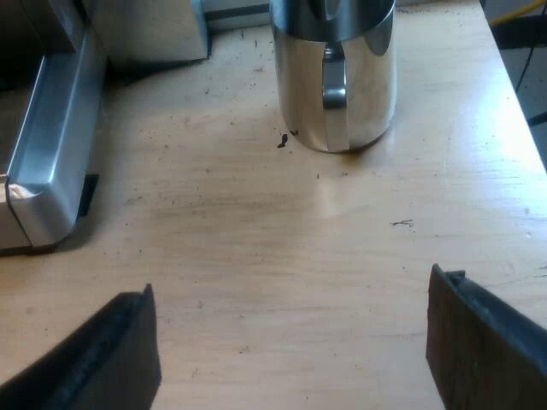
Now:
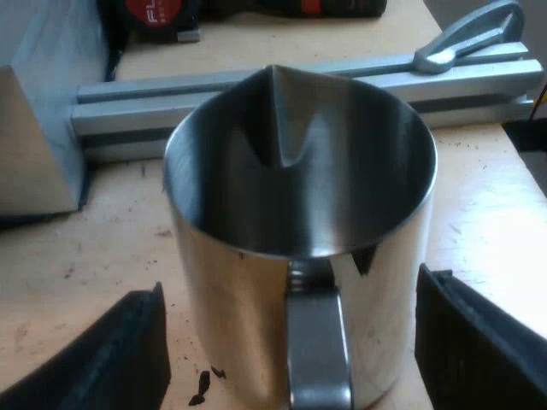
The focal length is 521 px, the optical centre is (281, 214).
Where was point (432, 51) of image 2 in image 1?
out of view
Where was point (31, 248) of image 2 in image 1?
[183, 79]
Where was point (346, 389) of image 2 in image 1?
[343, 90]
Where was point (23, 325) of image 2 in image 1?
[187, 115]
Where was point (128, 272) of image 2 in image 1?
[240, 90]
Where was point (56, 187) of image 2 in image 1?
[196, 42]
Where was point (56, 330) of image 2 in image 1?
[205, 118]
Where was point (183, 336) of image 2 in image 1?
[272, 119]
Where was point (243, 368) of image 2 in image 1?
[304, 118]
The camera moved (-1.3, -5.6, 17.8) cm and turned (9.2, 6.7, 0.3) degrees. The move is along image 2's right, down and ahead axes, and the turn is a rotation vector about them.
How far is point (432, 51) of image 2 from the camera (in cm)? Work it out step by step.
In image 1: out of view, so can't triangulate
Depth by eye ≈ 27.4 cm
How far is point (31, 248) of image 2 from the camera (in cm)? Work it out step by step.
In image 1: (183, 79)
Lens distortion: small
Without the rotation = (183, 79) rotated by (-9.2, -6.7, -0.3) degrees = (121, 164)
Shift in x = 121 − 31 = 90 px
Pixels from centre = 121 − 281 = -160 px
Depth = (focal length × move right − pixels from centre × move ahead) ÷ shift = (521 × (-1.3) − (-160) × 17.8) ÷ 90 = (-677.3 − (-2848)) ÷ 90 = 2170.7 ÷ 90 = 24.1 cm
